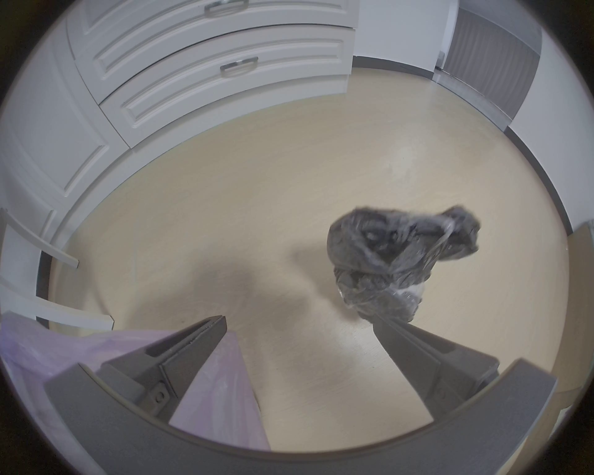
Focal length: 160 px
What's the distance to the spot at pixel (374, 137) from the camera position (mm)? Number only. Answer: 352
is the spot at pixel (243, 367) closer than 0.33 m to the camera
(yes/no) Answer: Yes
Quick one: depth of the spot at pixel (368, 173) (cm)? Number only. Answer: 29.7
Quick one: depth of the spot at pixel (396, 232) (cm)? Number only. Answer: 7.2
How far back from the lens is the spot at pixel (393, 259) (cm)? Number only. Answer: 7.5
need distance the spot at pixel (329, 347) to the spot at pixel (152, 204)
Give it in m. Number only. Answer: 0.475
